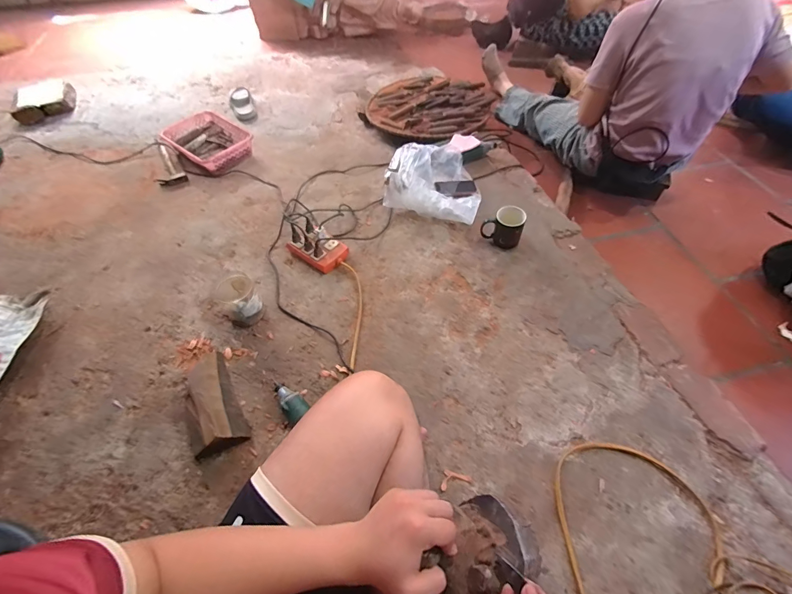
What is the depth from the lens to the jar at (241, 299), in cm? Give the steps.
Edges: (224, 277), (255, 323)
True span across the line of sight ≈ 14.6 cm
Apparent span = √((255 - 224)² + (323 - 277)²) = 55 px
Focal length ≈ 360 px
Depth = focal length × true span / apparent span = 360 × 14.6 / 55 = 95.6 cm
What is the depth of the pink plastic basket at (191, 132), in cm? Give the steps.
Edges: (180, 120), (237, 165)
True span across the line of sight ≈ 28.6 cm
Apparent span = √((237 - 180)² + (165 - 120)²) = 73 px
Depth = focal length × true span / apparent span = 360 × 28.6 / 73 = 141.0 cm
